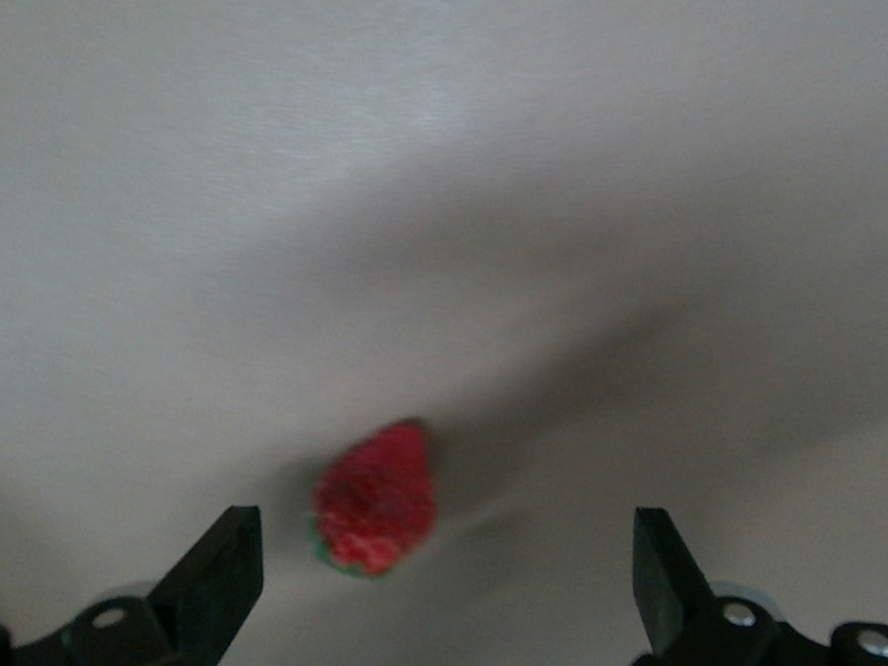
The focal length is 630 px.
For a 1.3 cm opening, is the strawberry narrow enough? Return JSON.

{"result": false}

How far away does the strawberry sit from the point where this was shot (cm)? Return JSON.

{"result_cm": 15.5}

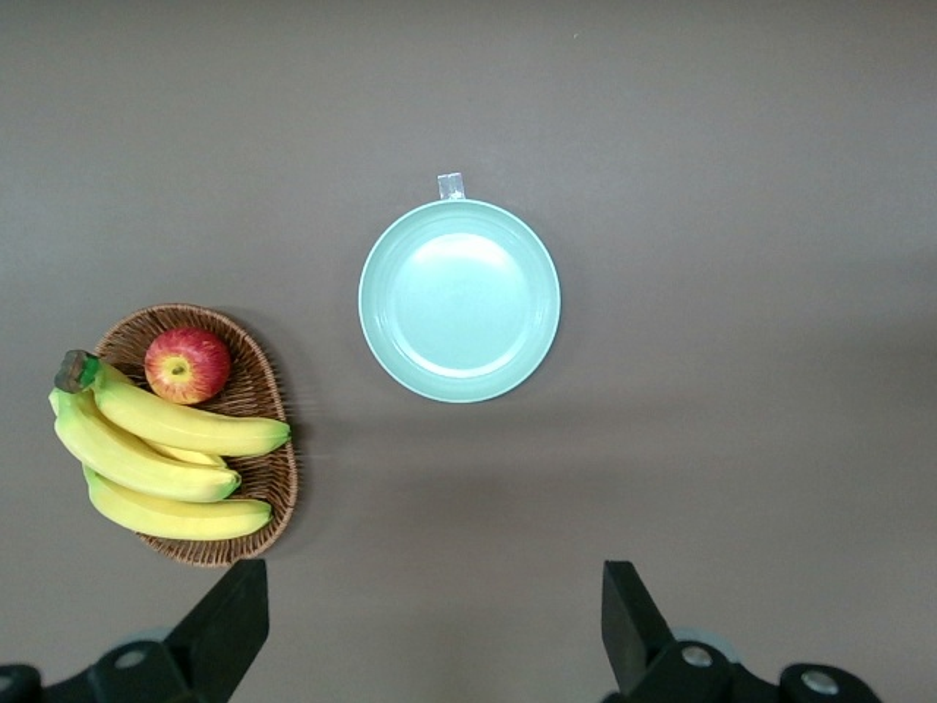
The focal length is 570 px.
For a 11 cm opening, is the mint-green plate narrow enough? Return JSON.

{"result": false}

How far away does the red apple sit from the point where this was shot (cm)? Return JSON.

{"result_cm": 53.3}

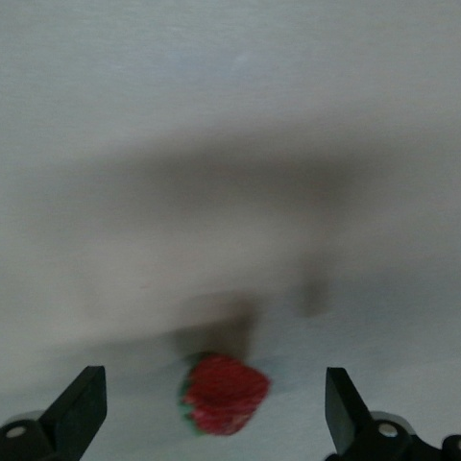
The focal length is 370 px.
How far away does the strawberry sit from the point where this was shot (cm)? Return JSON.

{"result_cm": 14.7}

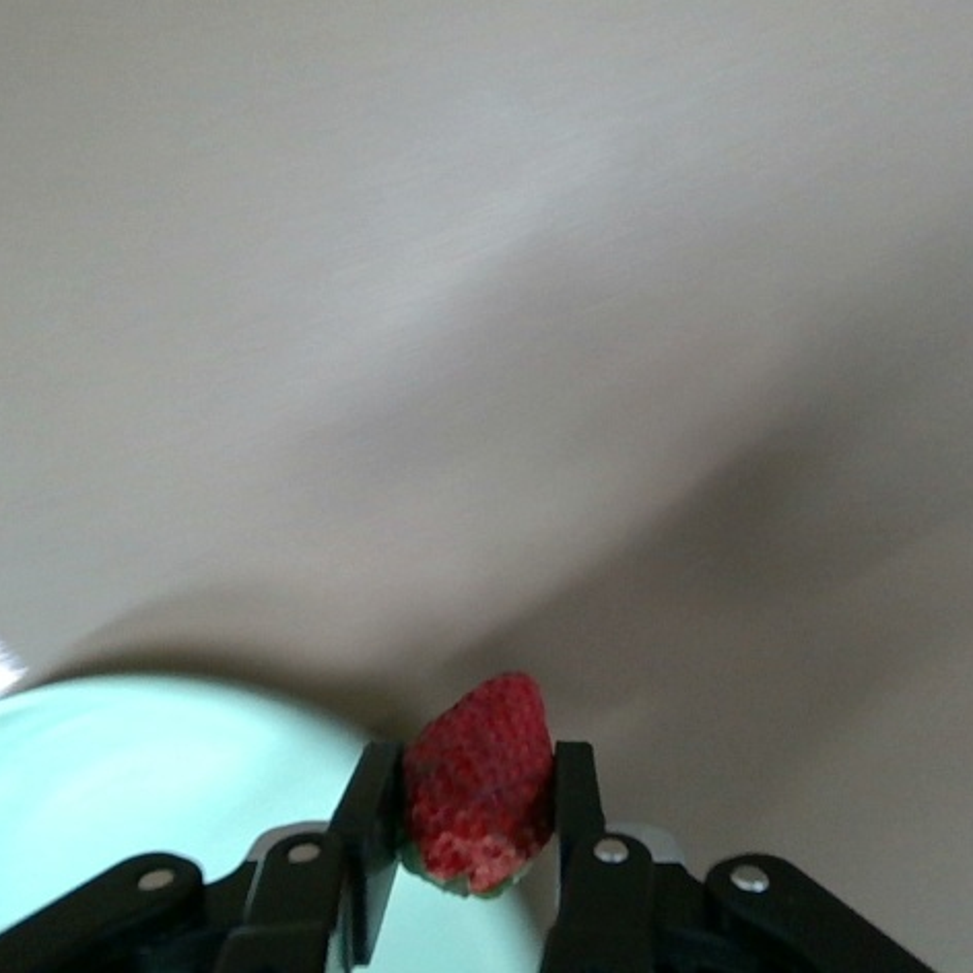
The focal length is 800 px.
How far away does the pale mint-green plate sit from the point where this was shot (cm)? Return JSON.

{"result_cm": 21.6}

